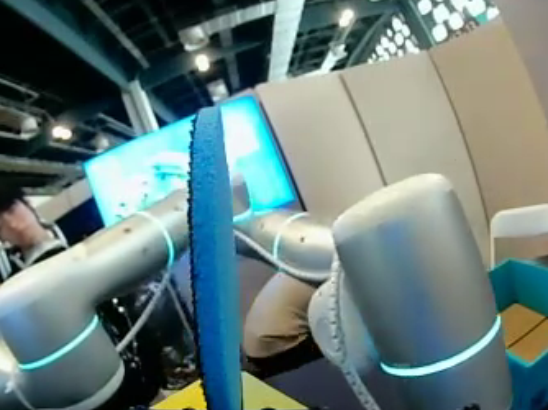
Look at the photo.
What is the distance between the camera and pixel <13, 91>?
A) 8.47 m
B) 4.30 m
B) 4.30 m
Estimate, in the real 3D scene, the distance from pixel <13, 91> to pixel <481, 387>.
A) 2.94 m
B) 6.34 m
B) 6.34 m
Using depth, how far is pixel <97, 22> from pixel <266, 23>?
A) 2.96 m
B) 1.39 m
A) 2.96 m
Estimate the distance between the camera and pixel <97, 22>.
A) 2.46 m
B) 0.81 m
C) 1.42 m
D) 4.28 m
D) 4.28 m
From the camera, how far is pixel <412, 282>?
A) 0.30 m
B) 0.20 m
C) 0.68 m
D) 0.45 m
B) 0.20 m
Quick one: pixel <481, 387> or pixel <242, 151>, which is farther out from the camera?
A) pixel <481, 387>
B) pixel <242, 151>
B) pixel <242, 151>
what is distance of pixel <266, 23> to the camera
A) 9.80 m
B) 5.78 m
C) 2.01 m
D) 3.41 m
B) 5.78 m
Compute the depth of pixel <337, 168> in camera coordinates.
A) 1.01 m
B) 2.12 m
B) 2.12 m
